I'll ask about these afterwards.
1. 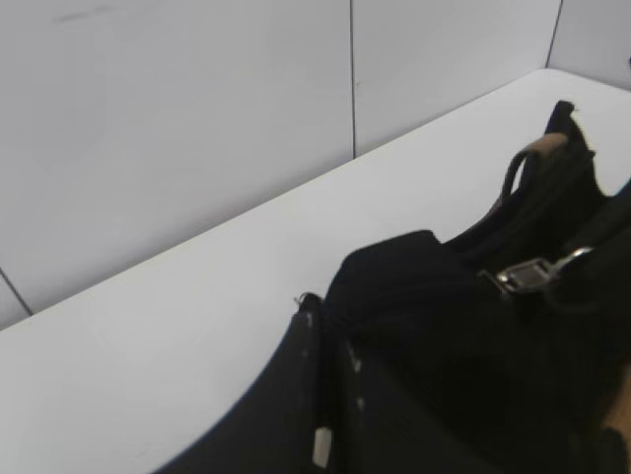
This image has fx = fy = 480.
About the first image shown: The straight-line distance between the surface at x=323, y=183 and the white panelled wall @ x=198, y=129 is 165 mm.
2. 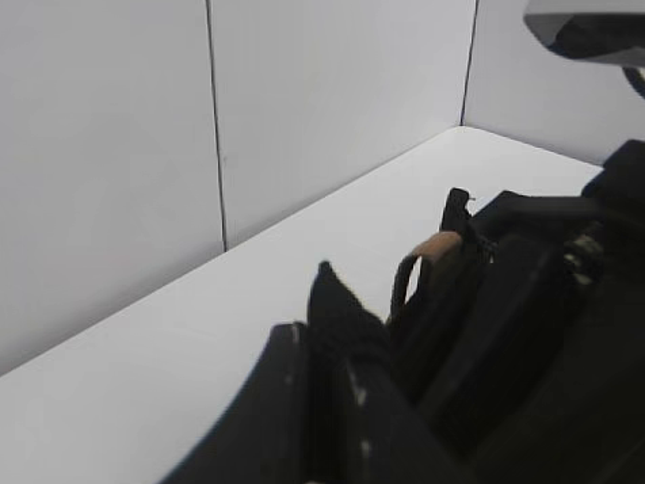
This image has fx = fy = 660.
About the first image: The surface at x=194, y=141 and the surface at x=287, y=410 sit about 414 mm from each other.
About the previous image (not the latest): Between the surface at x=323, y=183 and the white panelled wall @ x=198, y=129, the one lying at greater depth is the surface at x=323, y=183.
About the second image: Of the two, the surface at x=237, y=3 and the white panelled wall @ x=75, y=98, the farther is the surface at x=237, y=3.
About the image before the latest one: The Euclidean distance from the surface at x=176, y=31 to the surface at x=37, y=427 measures 321 mm.
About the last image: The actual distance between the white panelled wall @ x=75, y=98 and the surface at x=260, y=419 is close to 414 mm.
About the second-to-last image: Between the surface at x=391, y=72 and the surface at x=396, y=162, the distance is 106 mm.
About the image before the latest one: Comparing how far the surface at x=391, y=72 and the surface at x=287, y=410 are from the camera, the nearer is the surface at x=287, y=410.
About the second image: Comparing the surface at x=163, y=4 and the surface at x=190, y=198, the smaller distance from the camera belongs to the surface at x=163, y=4.
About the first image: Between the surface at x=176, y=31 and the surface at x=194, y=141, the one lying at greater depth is the surface at x=194, y=141.
